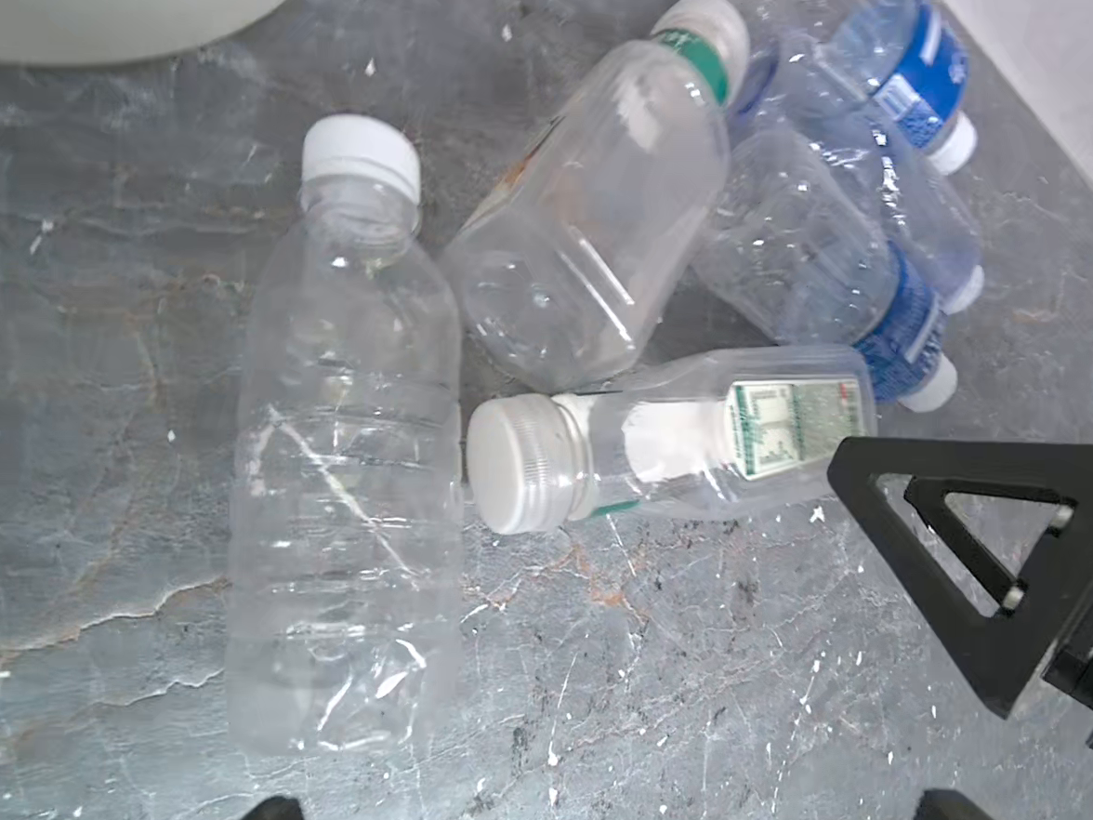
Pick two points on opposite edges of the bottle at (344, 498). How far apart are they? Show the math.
Actual size ≈ 15.5 cm
Endpoints: (340, 749), (352, 116)
Size in pixels = √((352 - 340)² + (749 - 116)²) = 633 px
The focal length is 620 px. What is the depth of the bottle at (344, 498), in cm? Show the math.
Depth = focal length × actual size / size in pixels = 620 × 15.5 / 633 = 15.2 cm
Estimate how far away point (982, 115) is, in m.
0.456
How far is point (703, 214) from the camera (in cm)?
20.7
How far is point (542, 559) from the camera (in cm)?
23.4
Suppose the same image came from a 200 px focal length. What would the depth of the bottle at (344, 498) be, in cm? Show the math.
Depth = focal length × actual size / size in pixels = 200 × 15.5 / 633 = 4.9 cm
